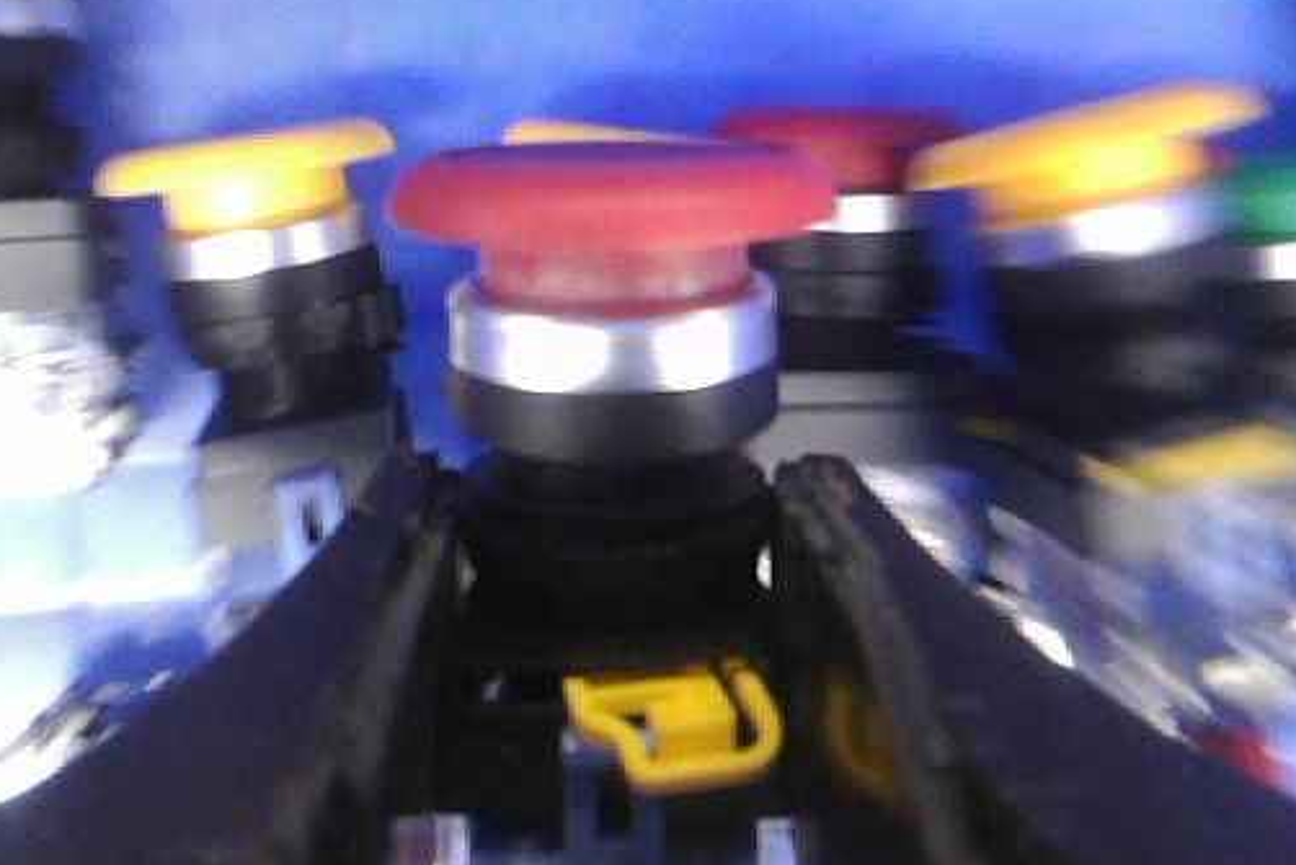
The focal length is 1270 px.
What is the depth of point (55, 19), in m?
0.175
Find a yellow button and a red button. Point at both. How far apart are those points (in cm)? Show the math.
Yellow button: pixel (262, 182), depth ≈ 17.1 cm
Red button: pixel (600, 228), depth ≈ 10.1 cm
Difference in the image plane ≈ 4.6 cm
Depth difference = 17.1 - 10.1 = 7.0 cm
Total distance = sqrt(difference in the image plane^2 + depth difference^2) = sqrt(4.6^2 + 7.0^2) = 8.4 cm
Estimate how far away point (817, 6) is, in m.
0.218
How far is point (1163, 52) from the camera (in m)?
0.225
